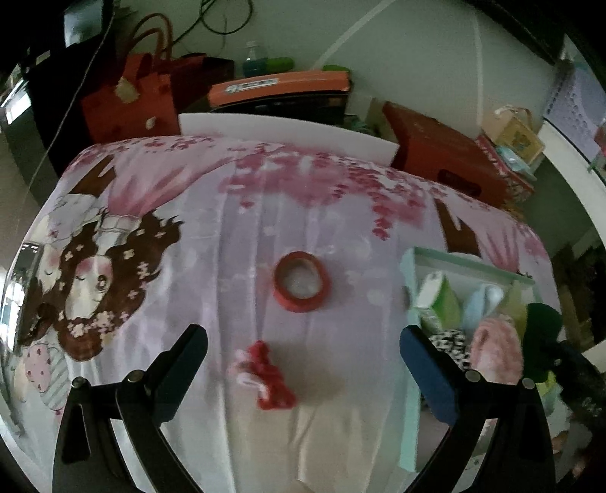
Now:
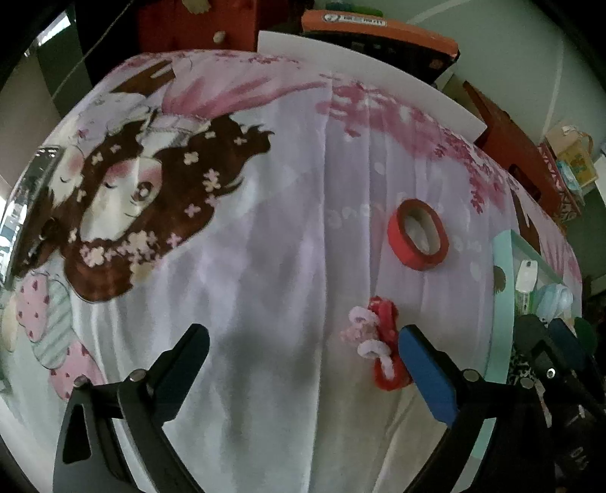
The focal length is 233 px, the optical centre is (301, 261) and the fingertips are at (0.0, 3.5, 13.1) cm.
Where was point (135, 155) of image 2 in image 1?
[93, 253]
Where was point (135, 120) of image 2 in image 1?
[90, 221]
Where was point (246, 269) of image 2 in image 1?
[167, 330]
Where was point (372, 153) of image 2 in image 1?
[262, 218]
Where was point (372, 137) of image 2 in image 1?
[264, 202]
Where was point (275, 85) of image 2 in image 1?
[188, 173]
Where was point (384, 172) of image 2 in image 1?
[272, 232]
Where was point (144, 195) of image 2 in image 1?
[103, 285]
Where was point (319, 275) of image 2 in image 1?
[214, 328]
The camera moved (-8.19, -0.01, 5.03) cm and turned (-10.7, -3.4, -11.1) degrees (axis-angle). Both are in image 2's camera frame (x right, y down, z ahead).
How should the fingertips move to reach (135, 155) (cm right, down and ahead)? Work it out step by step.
In image 1: (93, 253)
Lens distortion: too large to triangulate
Estimated depth ≈ 15.0 cm
Right of the camera ≈ -14.6 cm
Down from the camera ≈ -9.3 cm
From the fingertips = (right, down, depth) − fingertips = (-14.6, -9.3, 15.0) − (0.0, 3.5, 13.1) = (-14.6, -12.8, 1.9) cm
Between the fingers? no
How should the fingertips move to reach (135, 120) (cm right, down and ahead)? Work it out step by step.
In image 1: (90, 221)
Lens distortion: too large to triangulate
Estimated depth ≈ 16.1 cm
Right of the camera ≈ -17.2 cm
Down from the camera ≈ -14.6 cm
From the fingertips = (right, down, depth) − fingertips = (-17.2, -14.6, 16.1) − (0.0, 3.5, 13.1) = (-17.2, -18.1, 3.0) cm
Between the fingers? no
